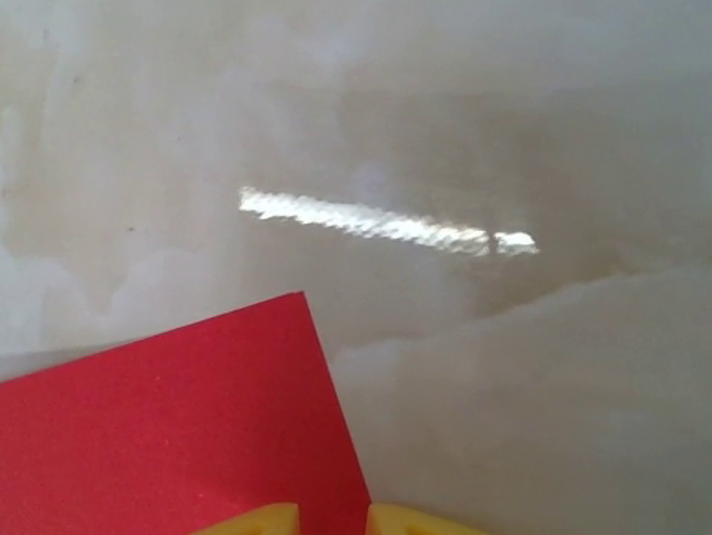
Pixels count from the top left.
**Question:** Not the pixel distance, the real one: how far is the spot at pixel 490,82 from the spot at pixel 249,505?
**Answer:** Roughly 75mm.

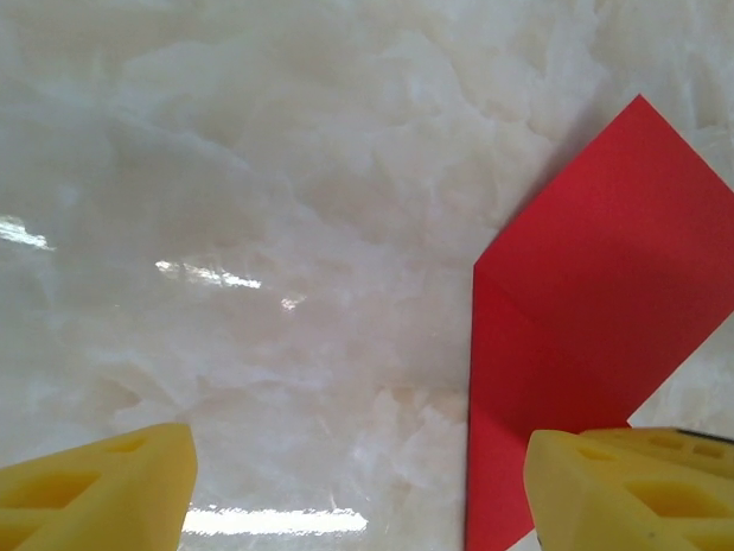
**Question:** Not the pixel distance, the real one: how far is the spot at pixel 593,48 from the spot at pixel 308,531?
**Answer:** Roughly 225mm.

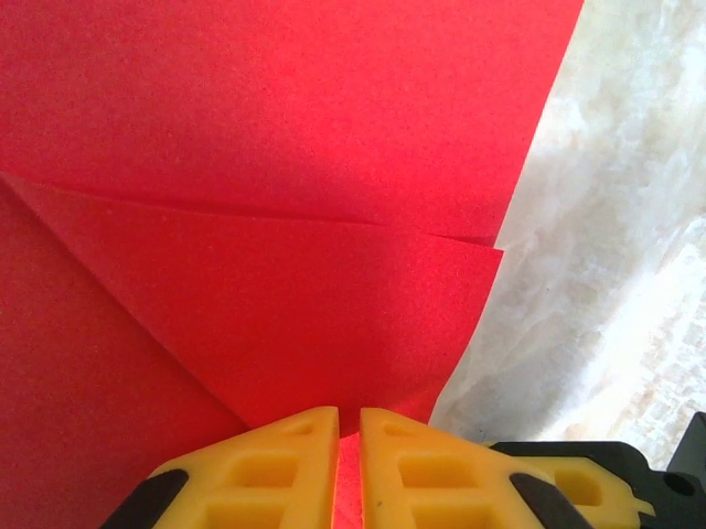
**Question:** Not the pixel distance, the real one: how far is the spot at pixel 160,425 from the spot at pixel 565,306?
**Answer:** Roughly 124mm.

